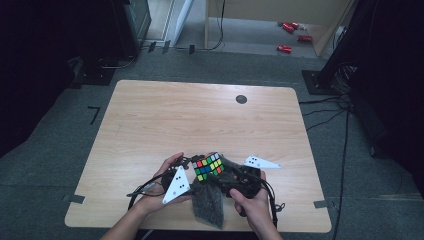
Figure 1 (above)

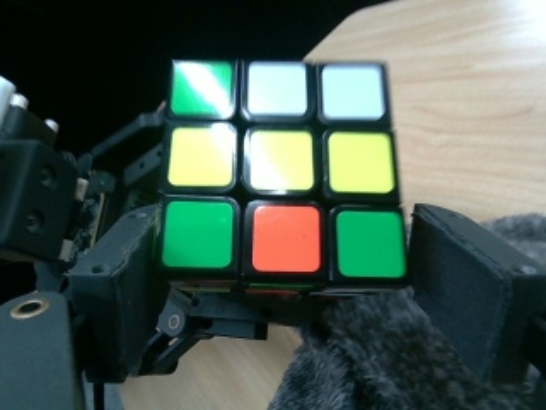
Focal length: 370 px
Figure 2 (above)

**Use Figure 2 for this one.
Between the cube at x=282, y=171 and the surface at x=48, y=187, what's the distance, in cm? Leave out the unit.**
9.9

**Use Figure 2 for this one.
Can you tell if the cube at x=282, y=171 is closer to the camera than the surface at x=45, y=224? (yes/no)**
yes

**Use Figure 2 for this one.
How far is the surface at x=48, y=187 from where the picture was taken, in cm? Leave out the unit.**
13.5

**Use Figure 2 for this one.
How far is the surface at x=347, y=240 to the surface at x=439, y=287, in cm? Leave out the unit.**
2.3

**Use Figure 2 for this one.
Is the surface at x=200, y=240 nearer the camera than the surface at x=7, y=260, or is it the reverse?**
surface at x=200, y=240

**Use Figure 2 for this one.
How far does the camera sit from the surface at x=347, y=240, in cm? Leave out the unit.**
8.3

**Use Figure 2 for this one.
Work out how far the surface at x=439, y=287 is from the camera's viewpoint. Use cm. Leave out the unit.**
8.4

